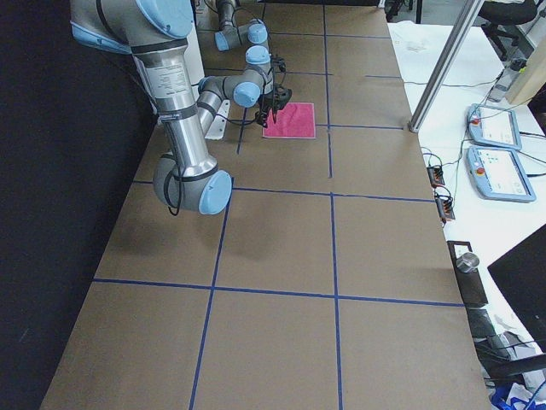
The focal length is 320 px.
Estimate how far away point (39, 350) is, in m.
0.952
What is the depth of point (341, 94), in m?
1.606
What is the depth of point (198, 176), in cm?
76.3
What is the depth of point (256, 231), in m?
1.144
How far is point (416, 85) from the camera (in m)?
1.806
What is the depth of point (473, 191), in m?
1.378
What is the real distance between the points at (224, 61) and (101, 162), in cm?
93.4
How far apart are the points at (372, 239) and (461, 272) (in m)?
0.312
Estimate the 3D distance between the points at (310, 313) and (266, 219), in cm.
36.6
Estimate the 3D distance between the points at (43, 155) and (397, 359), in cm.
115.1
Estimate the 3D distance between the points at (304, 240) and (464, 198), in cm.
76.2
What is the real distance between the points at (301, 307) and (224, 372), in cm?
28.8
